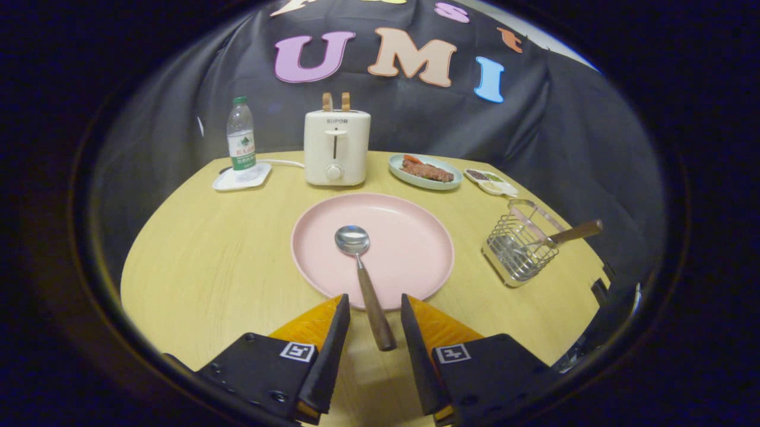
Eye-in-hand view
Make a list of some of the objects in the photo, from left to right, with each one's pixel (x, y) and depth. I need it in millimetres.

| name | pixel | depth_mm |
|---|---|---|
| small white tray | [226, 181] | 315 |
| clear plastic water bottle | [240, 128] | 259 |
| white toaster | [336, 142] | 296 |
| utensil with brown handle | [353, 240] | 240 |
| light blue plate | [395, 161] | 499 |
| pink plate | [410, 252] | 248 |
| steak | [428, 171] | 421 |
| small white tray | [490, 183] | 515 |

